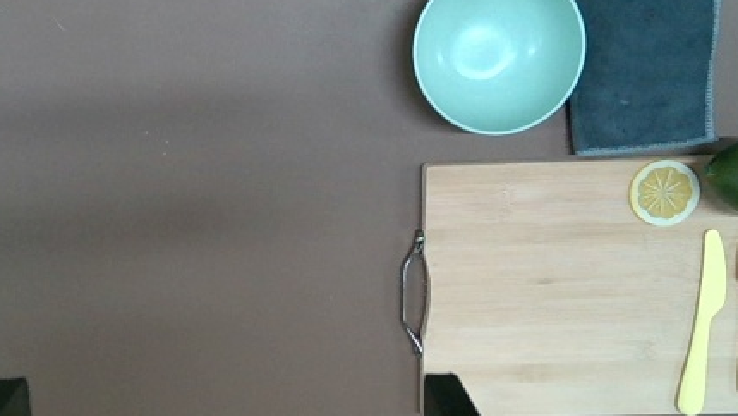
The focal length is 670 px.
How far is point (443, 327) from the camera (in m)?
0.593
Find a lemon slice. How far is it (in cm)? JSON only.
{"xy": [665, 193], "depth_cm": 56.6}
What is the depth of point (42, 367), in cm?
61.7
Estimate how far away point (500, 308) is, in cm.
58.9
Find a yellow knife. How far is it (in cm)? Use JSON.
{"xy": [713, 270], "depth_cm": 57.8}
